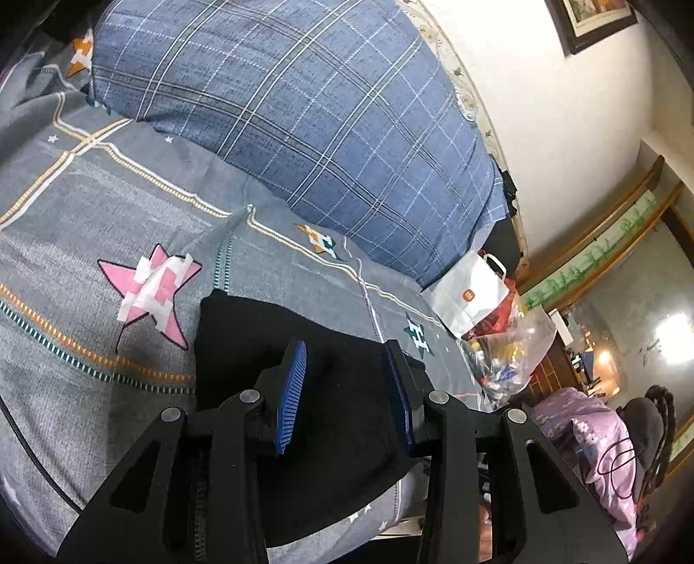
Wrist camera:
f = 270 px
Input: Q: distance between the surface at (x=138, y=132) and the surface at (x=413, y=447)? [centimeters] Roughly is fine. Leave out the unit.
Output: 41
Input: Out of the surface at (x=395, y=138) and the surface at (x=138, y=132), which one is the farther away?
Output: surface at (x=395, y=138)
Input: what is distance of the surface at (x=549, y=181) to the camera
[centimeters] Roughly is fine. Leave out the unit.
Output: 104
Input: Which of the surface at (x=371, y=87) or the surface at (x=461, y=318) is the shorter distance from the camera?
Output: surface at (x=371, y=87)
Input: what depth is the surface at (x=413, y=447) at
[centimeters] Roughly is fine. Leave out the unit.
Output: 7
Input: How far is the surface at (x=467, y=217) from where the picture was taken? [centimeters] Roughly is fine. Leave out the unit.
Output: 69
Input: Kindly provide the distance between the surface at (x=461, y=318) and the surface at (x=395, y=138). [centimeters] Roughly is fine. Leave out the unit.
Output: 50
